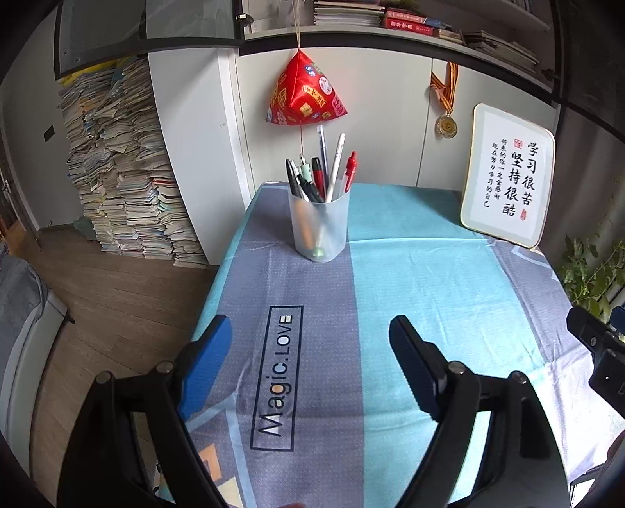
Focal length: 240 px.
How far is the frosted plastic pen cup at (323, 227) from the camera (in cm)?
31.4
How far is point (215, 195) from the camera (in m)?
0.713
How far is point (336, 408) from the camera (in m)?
0.189
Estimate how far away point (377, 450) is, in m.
0.155
